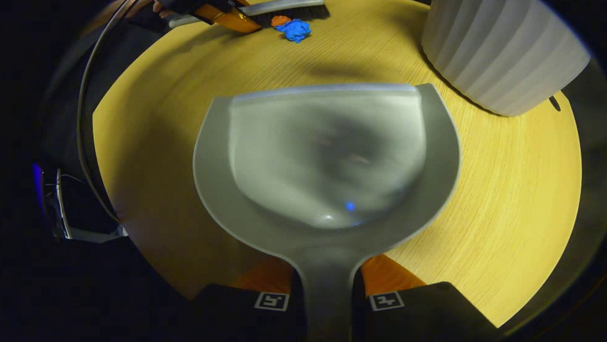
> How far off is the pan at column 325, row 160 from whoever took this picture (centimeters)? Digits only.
15.1
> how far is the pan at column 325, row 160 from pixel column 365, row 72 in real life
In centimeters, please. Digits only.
11.4
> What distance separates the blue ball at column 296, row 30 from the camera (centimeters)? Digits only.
18.6
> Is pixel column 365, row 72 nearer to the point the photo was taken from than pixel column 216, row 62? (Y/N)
Y
